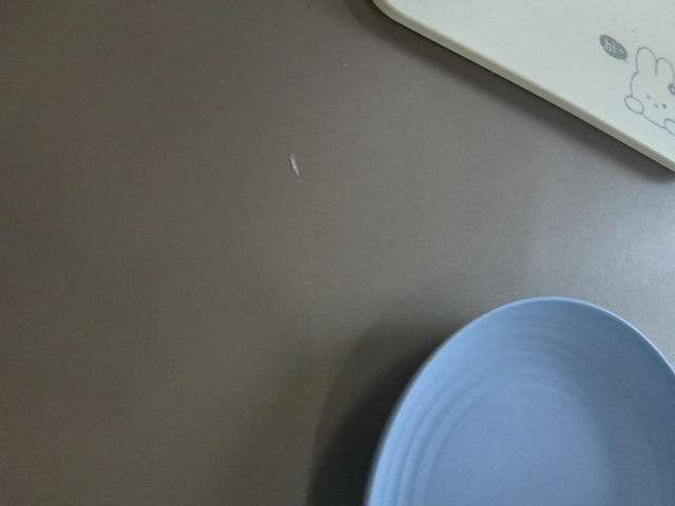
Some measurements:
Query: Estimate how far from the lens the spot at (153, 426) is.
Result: 8in
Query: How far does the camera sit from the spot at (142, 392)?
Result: 8in
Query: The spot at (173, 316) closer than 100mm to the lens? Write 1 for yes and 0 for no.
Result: 0
